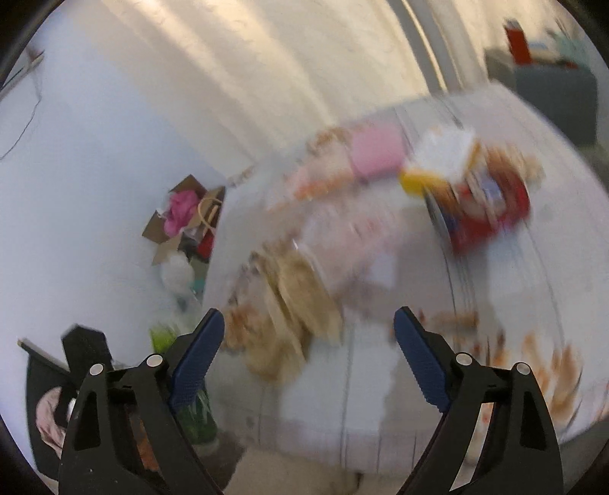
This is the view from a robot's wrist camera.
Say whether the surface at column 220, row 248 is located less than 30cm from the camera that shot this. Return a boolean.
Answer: False
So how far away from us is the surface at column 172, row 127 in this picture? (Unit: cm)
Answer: 88.1cm.
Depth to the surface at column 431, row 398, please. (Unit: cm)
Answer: 6.5cm.
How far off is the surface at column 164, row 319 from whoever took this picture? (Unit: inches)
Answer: 46.4in.
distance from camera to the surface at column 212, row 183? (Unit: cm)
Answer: 117.6cm.
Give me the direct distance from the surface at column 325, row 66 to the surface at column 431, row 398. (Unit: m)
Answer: 1.046m.
